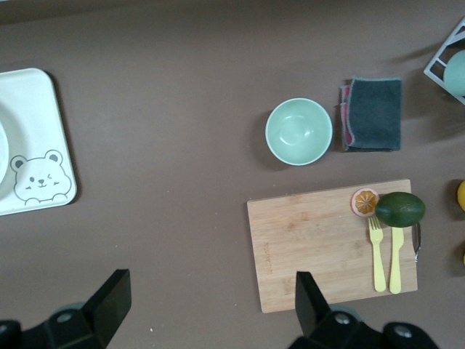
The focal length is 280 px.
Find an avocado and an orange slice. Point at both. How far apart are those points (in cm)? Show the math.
Avocado: pixel (399, 209), depth ≈ 50.1 cm
Orange slice: pixel (364, 202), depth ≈ 55.4 cm
Gap across the image ≈ 4.1 cm
Depth gap = 55.4 − 50.1 = 5.3 cm
Total distance = √(gap across the image² + depth gap²) = √(4.1² + 5.3²) = 6.7 cm
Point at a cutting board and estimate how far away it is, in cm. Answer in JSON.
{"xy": [330, 243], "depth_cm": 56.7}
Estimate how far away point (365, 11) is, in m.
0.53
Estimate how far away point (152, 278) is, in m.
0.58
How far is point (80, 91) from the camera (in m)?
0.54
